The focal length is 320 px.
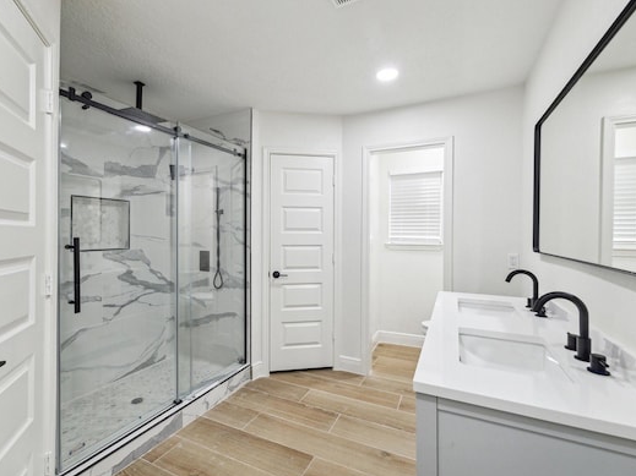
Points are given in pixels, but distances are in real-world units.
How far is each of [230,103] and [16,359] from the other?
245cm

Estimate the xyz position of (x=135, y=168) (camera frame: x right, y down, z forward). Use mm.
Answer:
(-1422, -540, 2433)

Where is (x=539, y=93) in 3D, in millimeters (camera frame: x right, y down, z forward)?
(1392, -909, 2067)

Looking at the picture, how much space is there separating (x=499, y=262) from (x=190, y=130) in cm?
269

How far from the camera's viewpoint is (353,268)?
3128 millimetres

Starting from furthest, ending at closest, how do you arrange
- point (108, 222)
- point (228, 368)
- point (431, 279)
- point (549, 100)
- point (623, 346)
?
point (431, 279) → point (228, 368) → point (108, 222) → point (549, 100) → point (623, 346)

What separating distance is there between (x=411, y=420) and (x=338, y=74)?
2.58m

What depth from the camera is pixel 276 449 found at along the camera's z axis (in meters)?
1.97

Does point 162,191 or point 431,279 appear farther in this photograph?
point 431,279

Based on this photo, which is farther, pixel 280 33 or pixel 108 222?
pixel 108 222

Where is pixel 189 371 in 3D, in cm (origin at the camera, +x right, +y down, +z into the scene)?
(-103, 107, 251)

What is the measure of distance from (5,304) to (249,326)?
6.82ft

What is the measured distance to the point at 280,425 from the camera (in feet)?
7.34

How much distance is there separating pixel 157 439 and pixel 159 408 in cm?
23

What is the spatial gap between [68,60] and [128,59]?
0.40 meters

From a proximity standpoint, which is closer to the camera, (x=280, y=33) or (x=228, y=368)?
(x=280, y=33)

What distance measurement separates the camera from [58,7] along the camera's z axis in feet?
4.62

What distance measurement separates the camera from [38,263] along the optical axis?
1.25m

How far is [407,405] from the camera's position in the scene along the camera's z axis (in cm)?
253

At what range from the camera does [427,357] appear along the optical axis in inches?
43.7

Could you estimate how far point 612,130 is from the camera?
3.58 ft

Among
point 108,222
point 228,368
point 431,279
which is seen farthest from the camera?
point 431,279

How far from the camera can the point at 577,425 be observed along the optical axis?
0.77 meters
